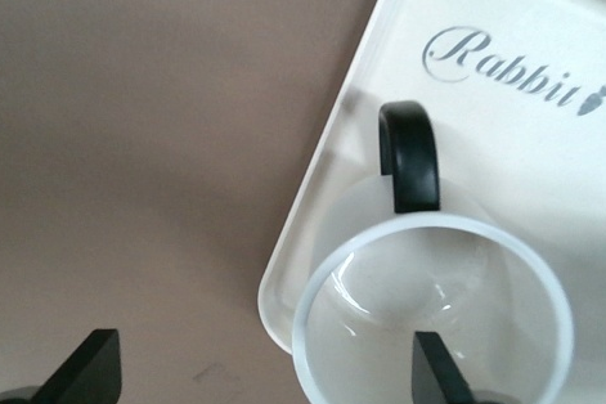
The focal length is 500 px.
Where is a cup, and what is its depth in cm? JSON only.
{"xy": [412, 260], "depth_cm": 25.2}
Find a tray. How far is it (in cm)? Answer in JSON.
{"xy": [557, 81], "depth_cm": 22.8}
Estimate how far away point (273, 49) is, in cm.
23.8
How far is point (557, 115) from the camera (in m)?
0.232
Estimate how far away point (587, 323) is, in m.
0.254
